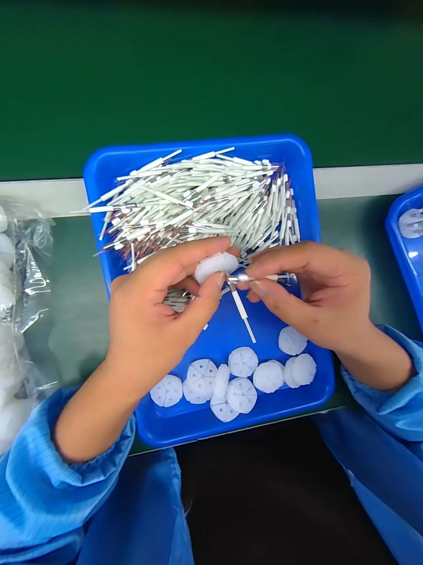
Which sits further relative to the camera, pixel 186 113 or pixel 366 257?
pixel 186 113

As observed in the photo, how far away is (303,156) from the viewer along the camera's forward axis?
241 mm

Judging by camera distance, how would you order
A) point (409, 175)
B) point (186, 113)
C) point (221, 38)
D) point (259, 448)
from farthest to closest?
point (186, 113)
point (221, 38)
point (409, 175)
point (259, 448)

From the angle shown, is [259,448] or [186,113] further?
[186,113]

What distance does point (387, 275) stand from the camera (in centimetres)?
31.5

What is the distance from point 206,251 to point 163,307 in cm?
5.5

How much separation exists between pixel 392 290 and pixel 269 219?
23.3 centimetres

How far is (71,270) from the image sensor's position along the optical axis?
25.0 centimetres

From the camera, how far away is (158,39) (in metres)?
0.580

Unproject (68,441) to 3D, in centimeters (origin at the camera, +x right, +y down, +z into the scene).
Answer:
(-12.0, 13.4, 17.5)

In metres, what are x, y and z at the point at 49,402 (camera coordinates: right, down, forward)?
(-0.150, 0.111, 0.193)

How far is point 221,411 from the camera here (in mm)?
252

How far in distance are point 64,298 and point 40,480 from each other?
16.5 cm

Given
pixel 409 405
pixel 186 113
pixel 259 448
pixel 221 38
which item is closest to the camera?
pixel 409 405

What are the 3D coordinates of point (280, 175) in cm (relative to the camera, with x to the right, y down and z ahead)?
(8.4, -13.1, 25.5)

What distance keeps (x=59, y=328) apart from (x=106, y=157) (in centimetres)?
19.5

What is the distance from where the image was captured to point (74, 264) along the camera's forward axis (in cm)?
25.1

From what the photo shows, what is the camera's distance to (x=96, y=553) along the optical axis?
182 millimetres

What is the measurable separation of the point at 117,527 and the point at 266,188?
15.24 inches

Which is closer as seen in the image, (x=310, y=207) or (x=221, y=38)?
(x=310, y=207)

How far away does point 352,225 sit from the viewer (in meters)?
0.295

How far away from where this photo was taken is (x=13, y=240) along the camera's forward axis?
0.701 ft

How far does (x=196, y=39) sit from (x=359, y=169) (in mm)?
592
